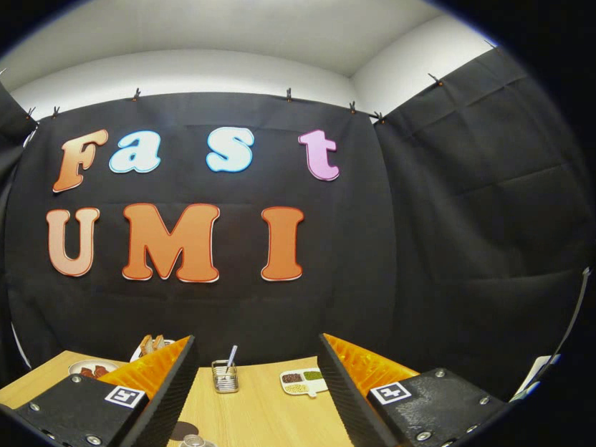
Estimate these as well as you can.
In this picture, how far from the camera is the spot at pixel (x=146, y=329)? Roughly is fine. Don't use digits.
twenty-four inches
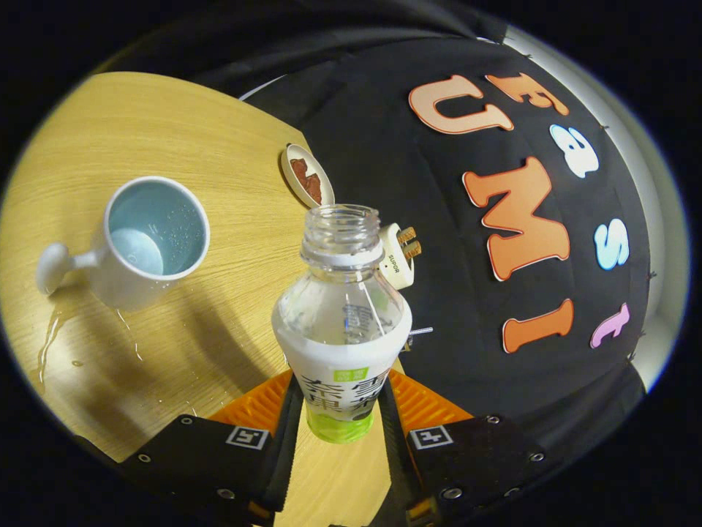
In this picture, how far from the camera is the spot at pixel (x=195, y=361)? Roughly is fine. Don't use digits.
eight inches
